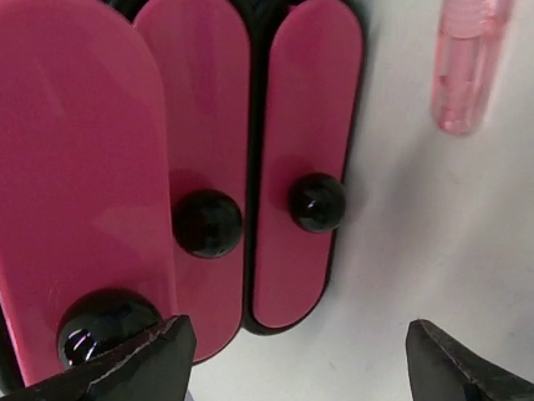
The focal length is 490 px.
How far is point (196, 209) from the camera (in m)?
0.205
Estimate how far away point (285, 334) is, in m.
0.381
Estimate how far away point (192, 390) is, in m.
0.617
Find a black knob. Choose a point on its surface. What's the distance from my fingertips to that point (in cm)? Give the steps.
Where the fingertips would meet: pixel (297, 328), depth ≈ 14.9 cm
Black knob: pixel (207, 218), depth ≈ 20.5 cm
Forward = object depth - fingertip depth = 20.5 - 14.9 = 5.6 cm
Right of the fingertips ≈ -4.0 cm
Down from the fingertips ≈ -4.0 cm
Total distance = sqrt(forward^2 + right^2 + down^2) = sqrt(5.6^2 + (-4.0)^2 + (-4.0)^2) = 8.0 cm
